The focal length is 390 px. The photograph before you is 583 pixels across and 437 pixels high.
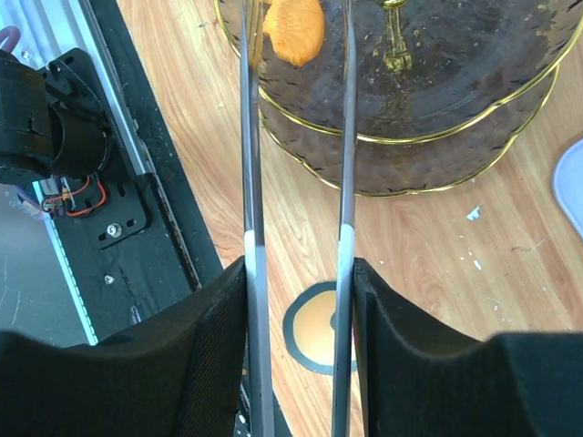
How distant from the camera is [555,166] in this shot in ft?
0.973

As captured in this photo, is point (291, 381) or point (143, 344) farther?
point (291, 381)

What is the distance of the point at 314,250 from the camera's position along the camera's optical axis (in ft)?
1.153

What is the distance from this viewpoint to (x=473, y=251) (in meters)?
0.315

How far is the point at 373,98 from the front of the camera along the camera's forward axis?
8.18 inches

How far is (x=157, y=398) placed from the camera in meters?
0.057

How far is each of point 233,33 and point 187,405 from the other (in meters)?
0.197

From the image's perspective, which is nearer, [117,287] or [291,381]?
[291,381]

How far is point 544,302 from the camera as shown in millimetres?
300

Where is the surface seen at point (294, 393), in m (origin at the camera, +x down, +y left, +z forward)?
(0.160, -0.004, 0.357)

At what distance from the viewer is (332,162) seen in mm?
315

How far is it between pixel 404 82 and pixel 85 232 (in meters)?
0.351

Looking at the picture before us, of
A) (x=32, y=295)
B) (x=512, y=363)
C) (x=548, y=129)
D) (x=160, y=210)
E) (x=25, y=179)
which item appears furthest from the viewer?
(x=32, y=295)

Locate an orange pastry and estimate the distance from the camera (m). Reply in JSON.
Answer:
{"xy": [294, 31], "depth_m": 0.220}

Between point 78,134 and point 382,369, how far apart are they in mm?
368

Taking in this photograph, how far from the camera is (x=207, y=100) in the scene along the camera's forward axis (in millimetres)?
380

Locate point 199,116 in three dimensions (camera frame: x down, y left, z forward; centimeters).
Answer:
(-9.9, 8.8, 38.2)

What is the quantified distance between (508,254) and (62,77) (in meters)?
0.452
